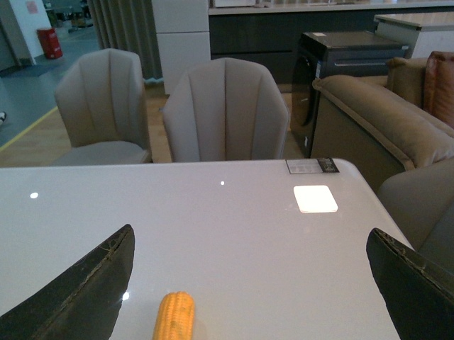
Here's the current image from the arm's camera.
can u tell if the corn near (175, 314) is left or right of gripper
Left.
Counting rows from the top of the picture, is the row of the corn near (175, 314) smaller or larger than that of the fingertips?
Larger.
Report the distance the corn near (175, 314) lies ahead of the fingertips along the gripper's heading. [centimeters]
~15 cm.
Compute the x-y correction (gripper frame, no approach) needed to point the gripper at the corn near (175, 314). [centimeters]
8 cm to the left / 27 cm down.
